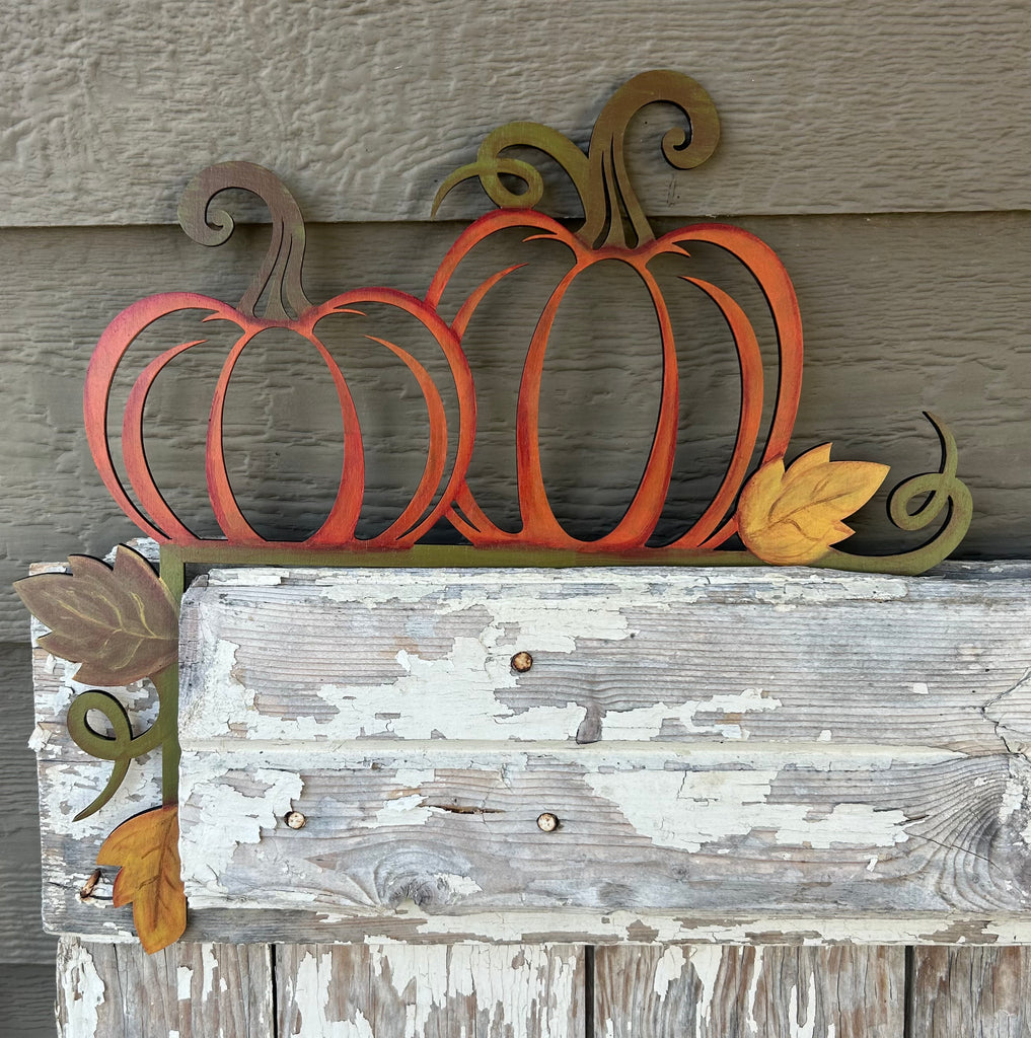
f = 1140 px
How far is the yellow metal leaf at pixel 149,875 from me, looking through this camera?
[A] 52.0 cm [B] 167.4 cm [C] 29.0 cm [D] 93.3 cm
A
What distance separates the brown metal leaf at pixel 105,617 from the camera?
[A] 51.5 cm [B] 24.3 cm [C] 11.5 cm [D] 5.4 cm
A
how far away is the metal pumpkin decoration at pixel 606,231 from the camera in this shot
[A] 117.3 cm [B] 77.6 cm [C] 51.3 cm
C
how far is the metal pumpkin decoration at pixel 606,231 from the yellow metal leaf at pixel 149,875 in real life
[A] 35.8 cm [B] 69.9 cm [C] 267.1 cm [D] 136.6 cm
A
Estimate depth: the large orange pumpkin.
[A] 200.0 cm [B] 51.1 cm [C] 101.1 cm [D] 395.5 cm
B
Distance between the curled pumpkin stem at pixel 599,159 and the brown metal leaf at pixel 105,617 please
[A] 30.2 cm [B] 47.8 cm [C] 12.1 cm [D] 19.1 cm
A
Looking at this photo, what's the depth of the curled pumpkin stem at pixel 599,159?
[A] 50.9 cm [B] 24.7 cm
A
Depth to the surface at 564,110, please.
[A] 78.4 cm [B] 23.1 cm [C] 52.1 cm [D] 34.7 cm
C
